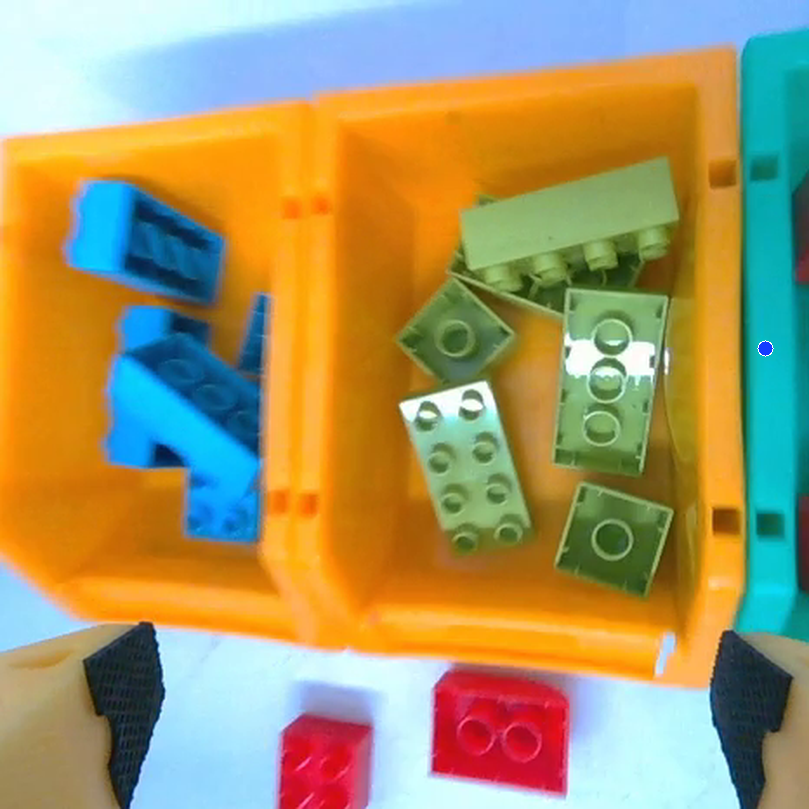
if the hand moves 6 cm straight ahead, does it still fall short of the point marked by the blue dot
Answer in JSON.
{"answer": true}
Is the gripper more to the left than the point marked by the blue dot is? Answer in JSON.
{"answer": true}
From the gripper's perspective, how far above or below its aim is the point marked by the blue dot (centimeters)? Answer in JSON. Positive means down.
{"down_cm": -1.2}
